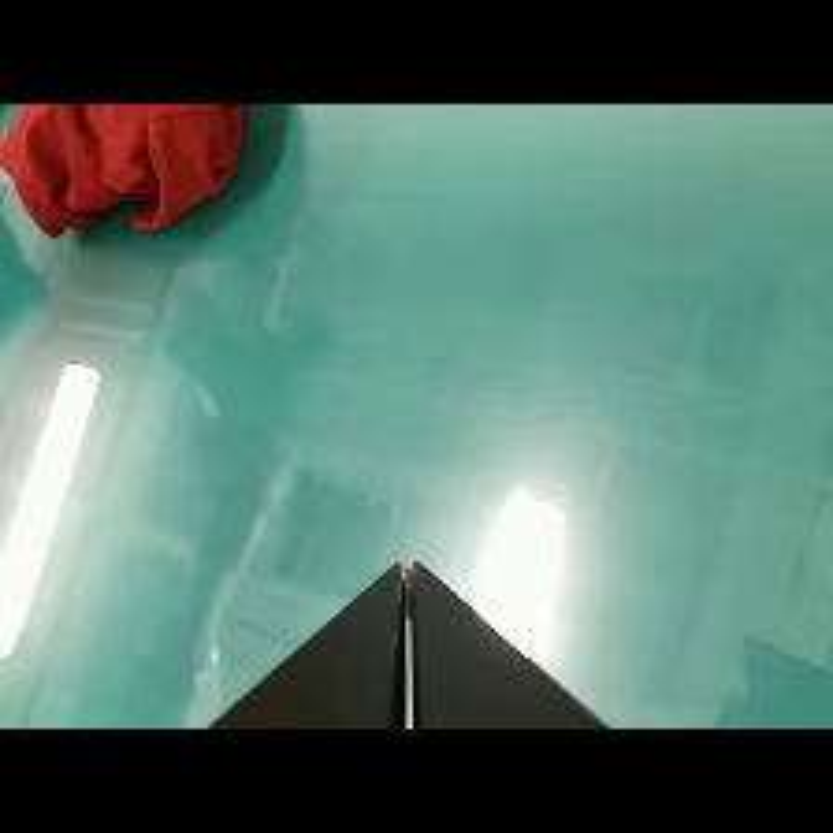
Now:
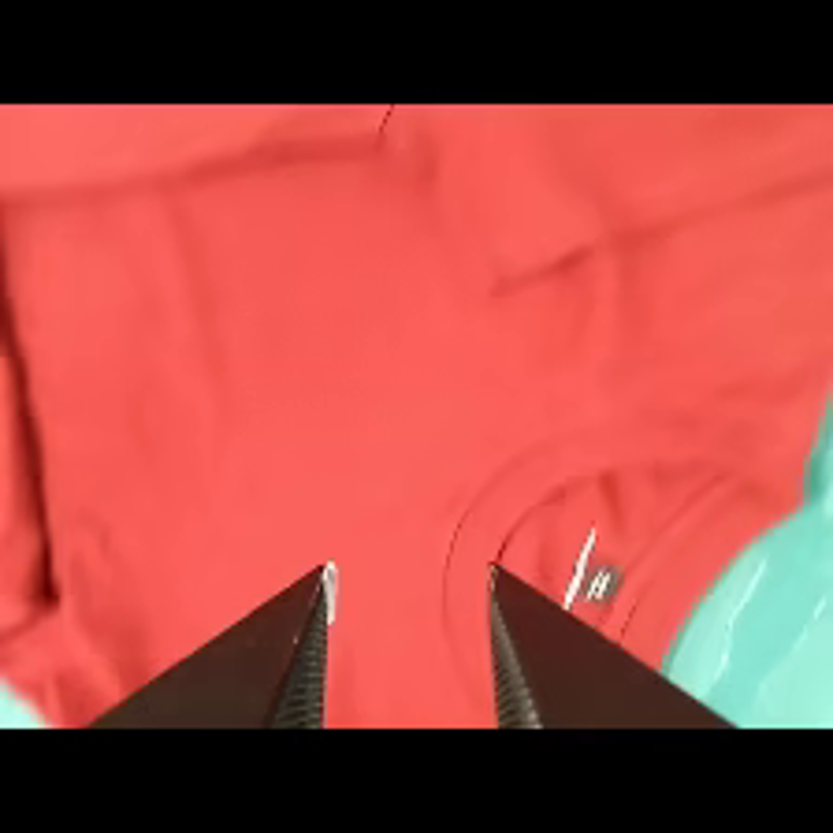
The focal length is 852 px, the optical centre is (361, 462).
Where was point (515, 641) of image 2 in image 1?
on the gripper
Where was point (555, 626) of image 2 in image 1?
on the gripper
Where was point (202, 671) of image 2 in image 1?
on the gripper
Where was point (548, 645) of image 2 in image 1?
on the gripper
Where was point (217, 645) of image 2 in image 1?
on the gripper
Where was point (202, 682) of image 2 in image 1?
on the gripper
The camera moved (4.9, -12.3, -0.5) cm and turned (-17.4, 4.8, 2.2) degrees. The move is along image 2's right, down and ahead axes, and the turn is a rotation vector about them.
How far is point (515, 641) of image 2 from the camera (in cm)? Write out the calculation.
Same point in image 1: it moves with the camera, so can't triangulate
Estimated depth ≈ 13.6 cm
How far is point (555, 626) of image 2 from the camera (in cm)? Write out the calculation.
Same point in image 1: it moves with the camera, so can't triangulate
Estimated depth ≈ 13.2 cm
